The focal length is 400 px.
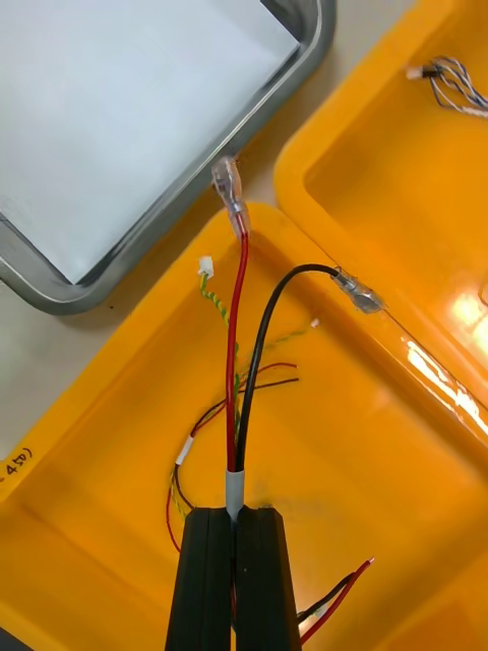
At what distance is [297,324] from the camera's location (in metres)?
0.281

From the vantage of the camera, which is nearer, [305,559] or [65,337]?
[65,337]

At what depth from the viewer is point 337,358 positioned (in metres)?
0.285

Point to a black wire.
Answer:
(258, 342)

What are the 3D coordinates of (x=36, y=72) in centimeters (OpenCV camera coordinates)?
(-12.7, -16.1, 25.3)

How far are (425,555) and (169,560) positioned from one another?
0.202 metres

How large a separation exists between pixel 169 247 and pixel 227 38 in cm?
13.5

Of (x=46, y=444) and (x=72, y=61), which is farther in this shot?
(x=72, y=61)

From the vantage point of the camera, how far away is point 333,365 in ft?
0.937

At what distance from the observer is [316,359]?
11.22 inches

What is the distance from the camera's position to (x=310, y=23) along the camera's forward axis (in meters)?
0.230

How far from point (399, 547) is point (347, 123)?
306 millimetres

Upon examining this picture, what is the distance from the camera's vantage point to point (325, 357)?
0.933 ft

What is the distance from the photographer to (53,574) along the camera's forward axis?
0.943 feet

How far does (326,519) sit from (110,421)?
18.1 cm

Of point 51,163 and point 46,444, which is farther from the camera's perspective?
point 51,163

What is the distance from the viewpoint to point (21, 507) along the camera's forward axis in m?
0.308

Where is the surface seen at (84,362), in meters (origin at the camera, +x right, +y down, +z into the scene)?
(-0.110, 0.027, 0.292)
